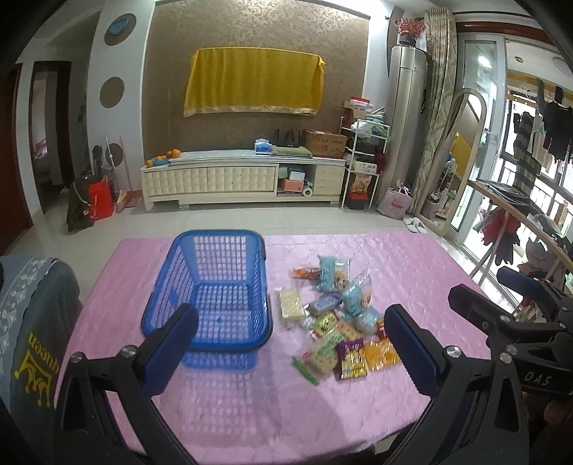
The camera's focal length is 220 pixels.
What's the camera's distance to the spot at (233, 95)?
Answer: 1399 millimetres from the camera.
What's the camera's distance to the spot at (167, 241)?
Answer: 549 millimetres from the camera.
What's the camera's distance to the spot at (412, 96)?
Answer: 1331 millimetres from the camera.
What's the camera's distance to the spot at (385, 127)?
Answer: 1487 millimetres from the camera.
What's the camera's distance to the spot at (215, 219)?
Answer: 1478 millimetres from the camera.
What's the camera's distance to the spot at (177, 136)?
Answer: 1533 millimetres from the camera.
